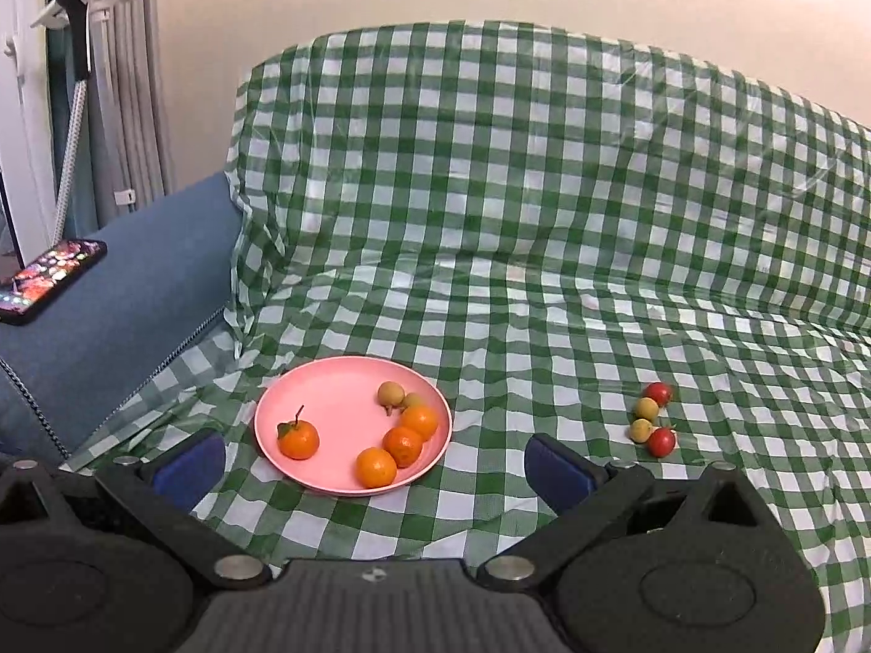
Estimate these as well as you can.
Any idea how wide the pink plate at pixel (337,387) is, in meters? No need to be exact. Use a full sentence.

For the pink plate at pixel (337,387), the width is 0.20 meters.

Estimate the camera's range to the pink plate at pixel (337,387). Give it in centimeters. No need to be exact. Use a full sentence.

Seen from the camera, the pink plate at pixel (337,387) lies at a depth of 53 centimeters.

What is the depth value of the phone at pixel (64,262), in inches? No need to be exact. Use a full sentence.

The camera sees the phone at pixel (64,262) at a depth of 17 inches.

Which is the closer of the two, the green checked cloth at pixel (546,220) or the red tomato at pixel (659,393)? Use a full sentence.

Between the green checked cloth at pixel (546,220) and the red tomato at pixel (659,393), the one more in the foreground is the red tomato.

